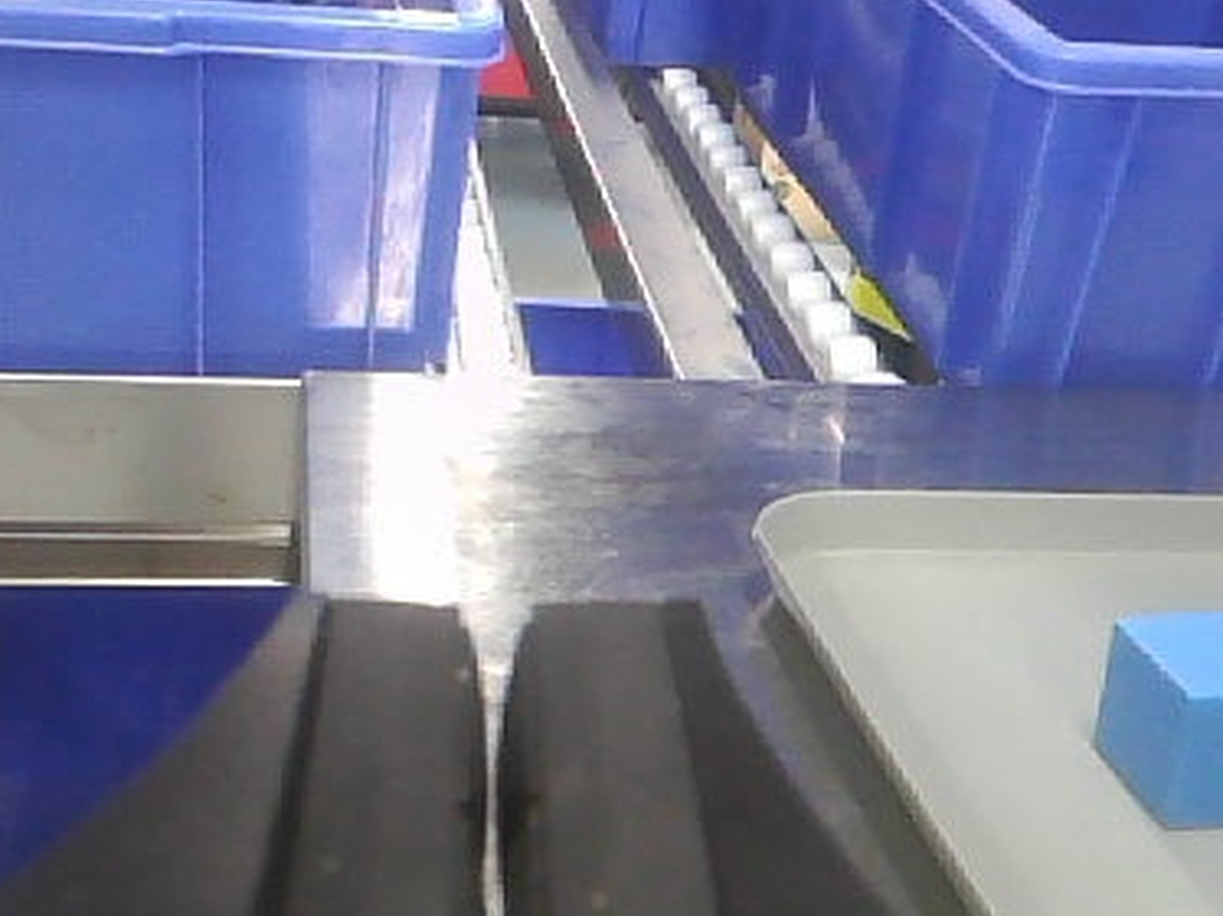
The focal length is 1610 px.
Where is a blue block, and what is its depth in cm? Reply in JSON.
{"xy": [1211, 711], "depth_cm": 35.6}
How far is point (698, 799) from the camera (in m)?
0.092
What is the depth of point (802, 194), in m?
0.929
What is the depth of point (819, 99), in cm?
87.6
